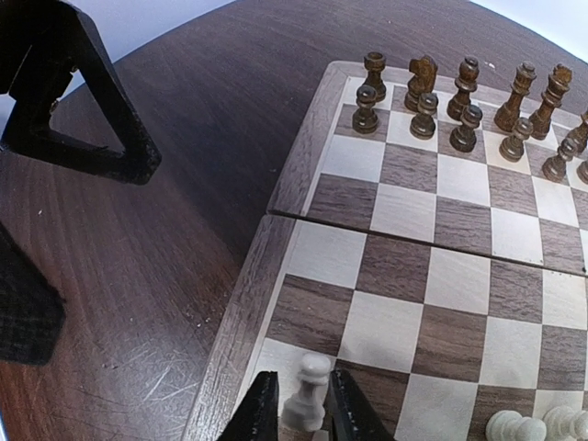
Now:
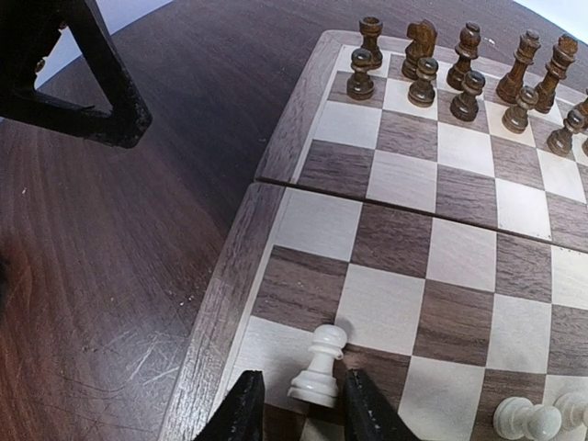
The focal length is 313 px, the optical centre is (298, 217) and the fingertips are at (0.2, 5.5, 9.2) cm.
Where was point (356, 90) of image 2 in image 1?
[361, 124]
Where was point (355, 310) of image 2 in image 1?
[359, 332]
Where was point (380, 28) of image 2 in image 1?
[384, 63]
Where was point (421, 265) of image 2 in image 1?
[419, 292]
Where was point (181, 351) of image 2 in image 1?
[198, 369]
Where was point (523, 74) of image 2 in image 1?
[519, 104]
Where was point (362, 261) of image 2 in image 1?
[366, 288]
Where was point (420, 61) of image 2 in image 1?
[421, 96]
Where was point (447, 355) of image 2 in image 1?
[443, 372]
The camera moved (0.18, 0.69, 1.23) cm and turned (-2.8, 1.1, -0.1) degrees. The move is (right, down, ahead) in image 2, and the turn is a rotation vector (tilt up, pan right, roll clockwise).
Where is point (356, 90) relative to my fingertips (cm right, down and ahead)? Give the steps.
Same point in image 1: (361, 124)
Lens distortion: too large to triangulate
Depth ~ 15.6 cm
Right of the camera ~ 3.1 cm
Down from the camera ~ -6.8 cm
From the fingertips = (right, down, depth) - fingertips = (3.1, -6.8, 15.6) - (0.2, 5.5, 9.2) = (2.9, -12.3, 6.4) cm
Would closing now pinch that exact spot? no
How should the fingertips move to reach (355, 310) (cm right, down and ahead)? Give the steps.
Same point in image 1: (359, 332)
Lens distortion: small
Corrected for the turn = (359, 332) rotated by (2.8, -1.1, 0.1) degrees = (352, 315)
Shift in y = 315 - 310 = 5 px, too small to triangulate
Depth ~ 10.9 cm
Right of the camera = (x - centre x) * depth / focal length = (355 - 298) * 10.9 / 313 = 2.0 cm
Down from the camera = (y - centre y) * depth / focal length = (310 - 217) * 10.9 / 313 = 3.2 cm
From the fingertips = (right, down, depth) - fingertips = (2.0, 3.2, 10.9) - (0.2, 5.5, 9.2) = (1.8, -2.3, 1.7) cm
Would closing now pinch that exact spot? no
